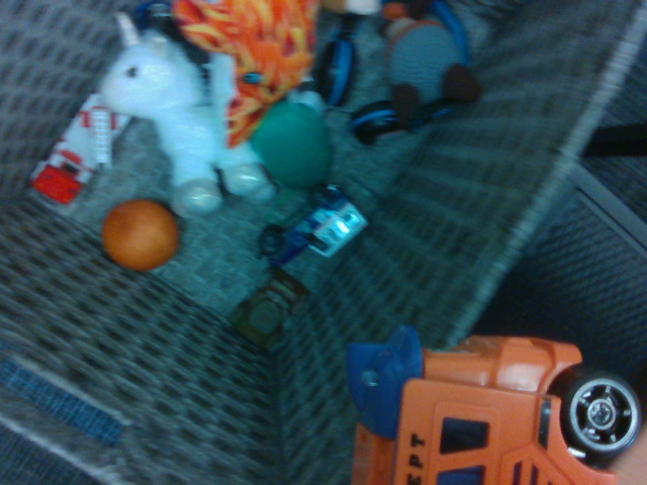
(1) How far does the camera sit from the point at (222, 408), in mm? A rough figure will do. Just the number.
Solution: 394
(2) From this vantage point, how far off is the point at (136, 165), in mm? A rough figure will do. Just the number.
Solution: 469
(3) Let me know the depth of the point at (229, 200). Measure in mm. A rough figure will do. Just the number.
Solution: 481
